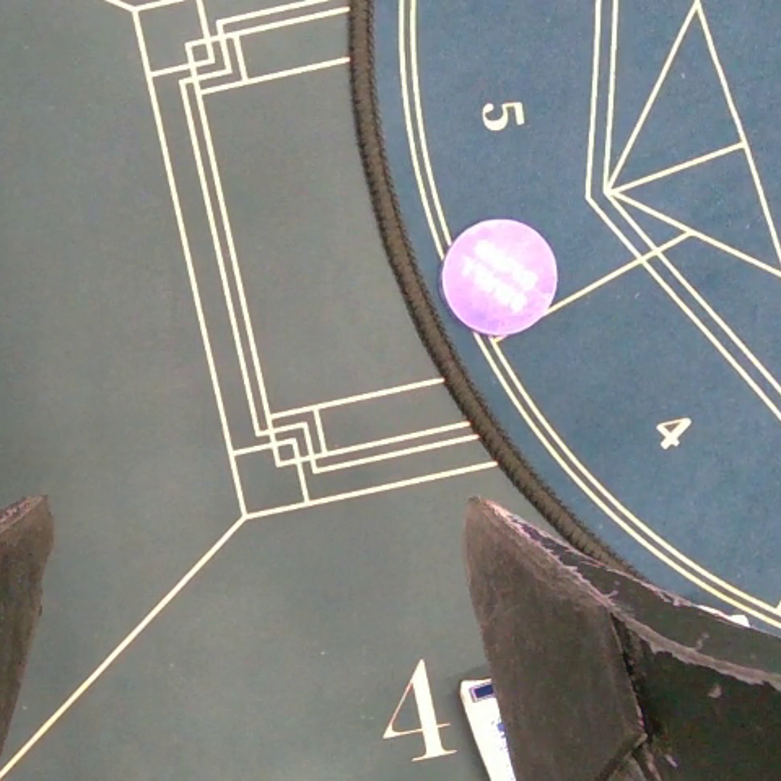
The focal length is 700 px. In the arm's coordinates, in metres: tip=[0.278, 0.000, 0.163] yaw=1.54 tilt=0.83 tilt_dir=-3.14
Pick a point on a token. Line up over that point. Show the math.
Token: at (500, 261)
Going straight down, the gripper lands at: (283, 450)
Error right in the image ≈ 0.089 m
Error up in the image ≈ 0.079 m
Image right, in the arm's axes = (cos(yaw), sin(yaw)) = (cos(1.54), sin(1.54)) = (0.031, 1.000)
Image up, in the arm's axes = (-sin(yaw), cos(yaw)) = (-1.000, 0.031)
Move = error right × image right + error up × image up = 0.089 × (0.031, 1.000) + 0.079 × (-1.000, 0.031) = (-0.076, 0.091) m
New position = tip + move = (0.278, 0.000) + (-0.076, 0.091) = (0.202, 0.091) m
Distance to move = √((-0.076)² + 0.091²) = 0.119 m
Lined up already (within 0.02 m)? 0.119 ≥ 0.02, so no
